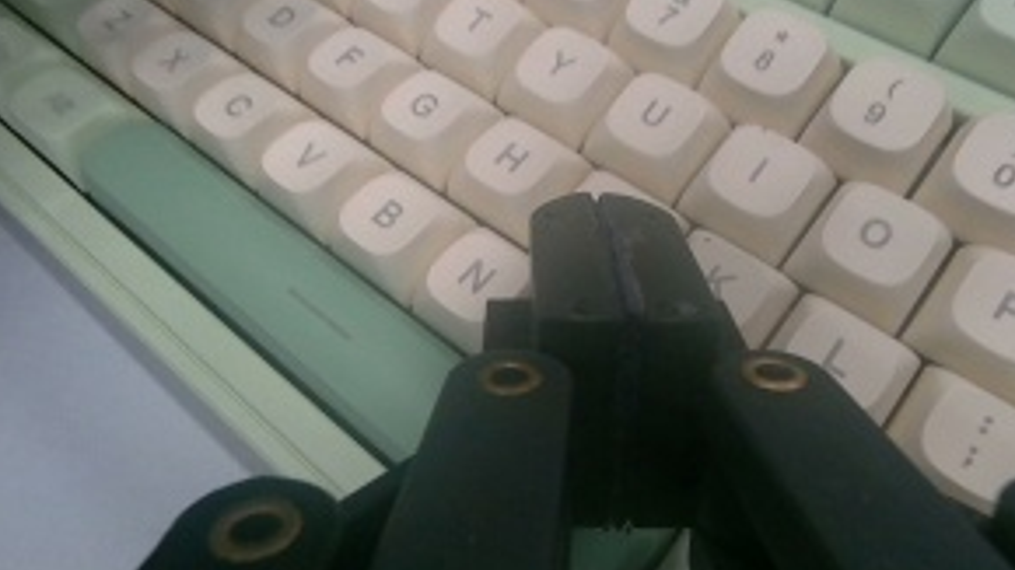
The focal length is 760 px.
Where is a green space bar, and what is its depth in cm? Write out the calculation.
Pixel: (355, 347)
Endpoints: (232, 323), (301, 234)
Span in pixels = √((301 - 232)² + (323 - 234)²) = 113 px
Physical span ≈ 1.7 cm
Distance from the camera = focal length × physical span / span in pixels = 760 × 1.7 / 113 = 11.4 cm
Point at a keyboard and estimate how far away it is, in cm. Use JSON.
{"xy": [271, 89], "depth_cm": 13.3}
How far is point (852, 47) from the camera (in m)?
0.124
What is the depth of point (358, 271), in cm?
12.0
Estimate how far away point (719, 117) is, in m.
0.119
